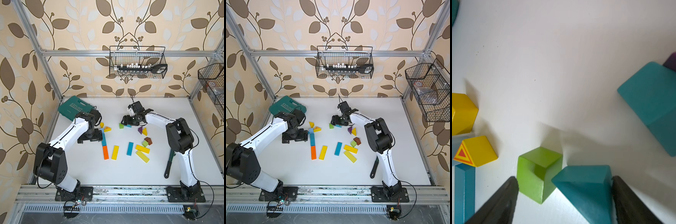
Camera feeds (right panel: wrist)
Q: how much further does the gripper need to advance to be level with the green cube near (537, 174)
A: 0.008 m
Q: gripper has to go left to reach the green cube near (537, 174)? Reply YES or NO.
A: YES
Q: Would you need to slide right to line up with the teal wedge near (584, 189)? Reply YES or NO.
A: YES
